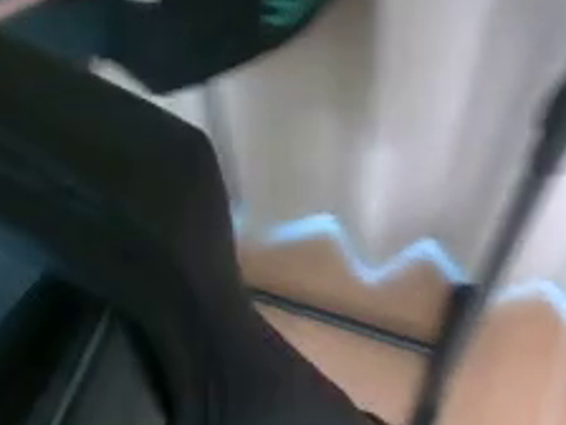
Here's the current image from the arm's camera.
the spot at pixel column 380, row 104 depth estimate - 35 inches
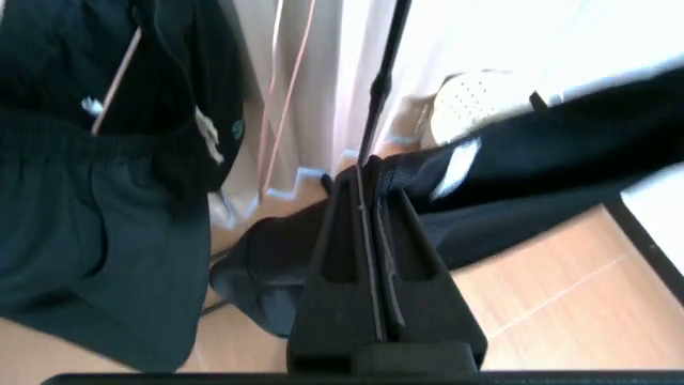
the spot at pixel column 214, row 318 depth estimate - 48 inches
